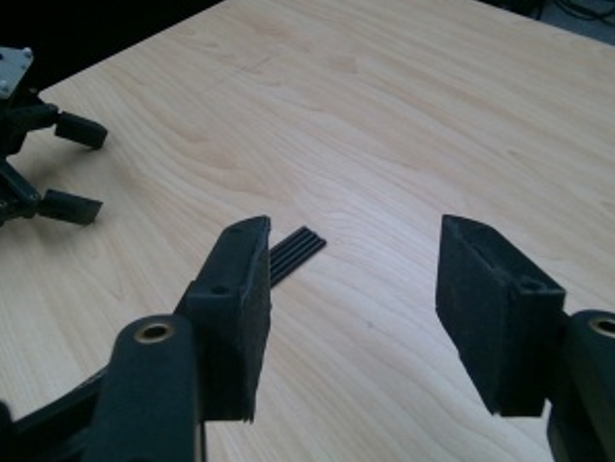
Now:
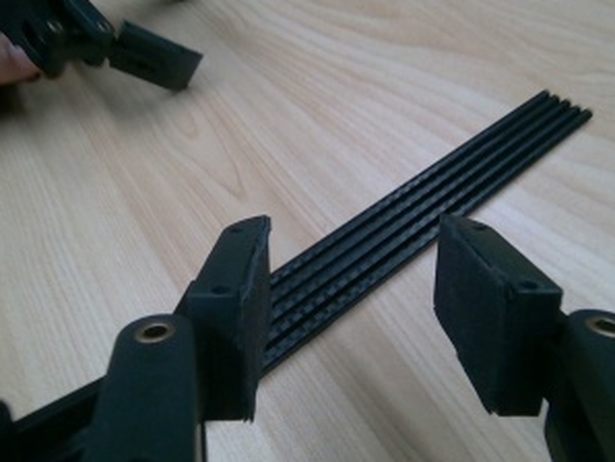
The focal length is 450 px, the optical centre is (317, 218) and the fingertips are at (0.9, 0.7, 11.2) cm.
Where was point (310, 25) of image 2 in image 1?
[178, 173]
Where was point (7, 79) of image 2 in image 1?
out of view
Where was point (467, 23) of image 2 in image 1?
[274, 174]
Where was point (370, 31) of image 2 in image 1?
[215, 179]
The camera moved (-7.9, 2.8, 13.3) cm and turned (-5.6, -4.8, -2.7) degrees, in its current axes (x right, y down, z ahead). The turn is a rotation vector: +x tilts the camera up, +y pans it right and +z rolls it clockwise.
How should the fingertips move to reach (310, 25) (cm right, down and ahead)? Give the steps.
Match in image 1: (178, 173)
Lens distortion: small
Corrected for the turn = (178, 173) rotated by (5.6, 4.8, 2.7) degrees = (220, 124)
Disparity in y = 124 − 25 = 99 px
Pixels from centre = 124 − 218 = -94 px
Depth = (focal length × move down − pixels from centre × move ahead) / disparity = (450 × 2.8 − (-94) × 13.3) / 99 = (1260 − (-1250.2)) / 99 = 2510.2 / 99 = 25.4 cm
Right of the camera = (x − centre x) × depth / focal length = (310 − 317) × 25.4 / 450 = -0.4 cm
Down from the camera = (y − centre y) × depth / focal length = (25 − 218) × 25.4 / 450 = -10.9 cm
From the fingertips = (right, down, depth) − fingertips = (-0.4, -10.9, 25.4) − (0.9, 0.7, 11.2) = (-1.3, -11.6, 14.2) cm
Would the fingertips close on that exact spot? no
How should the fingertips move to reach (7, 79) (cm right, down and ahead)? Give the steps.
Match in image 1: out of view, so can't triangulate
Depth by eye ≈ 21.8 cm
Right of the camera ≈ -15.2 cm
Down from the camera ≈ -6.8 cm
From the fingertips = (right, down, depth) − fingertips = (-15.2, -6.8, 21.8) − (0.9, 0.7, 11.2) = (-16.1, -7.5, 10.6) cm
Would the fingertips close on that exact spot? no
